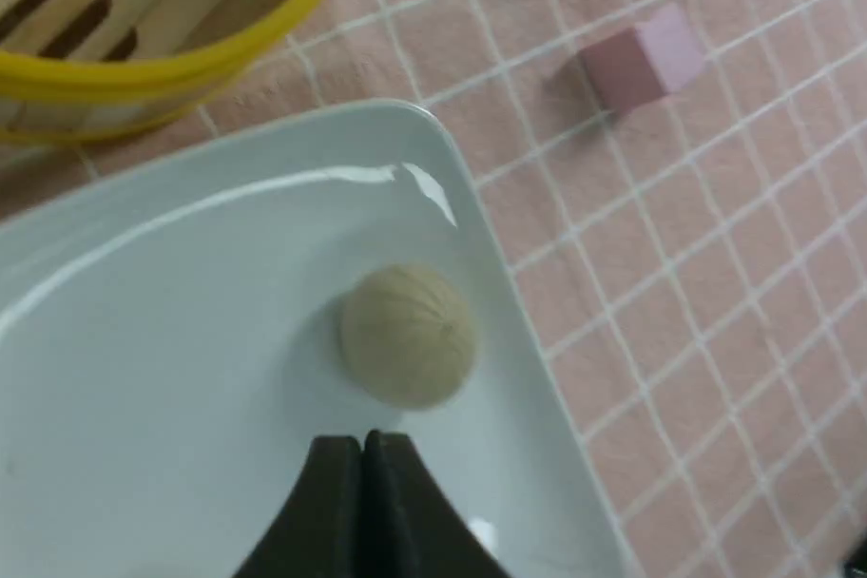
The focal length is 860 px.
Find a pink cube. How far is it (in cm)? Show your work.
Pixel: (643, 65)
Opposite edges: (629, 29), (664, 96)
Apparent size = sqrt((664 - 629)^2 + (96 - 29)^2) = 76 px
Actual size: about 3.4 cm
Distance from the camera = focal length * actual size / apparent size = 860 * 3.4 / 76 = 38.5 cm
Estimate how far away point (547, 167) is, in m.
0.386
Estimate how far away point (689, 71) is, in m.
0.388
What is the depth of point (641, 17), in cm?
42.8
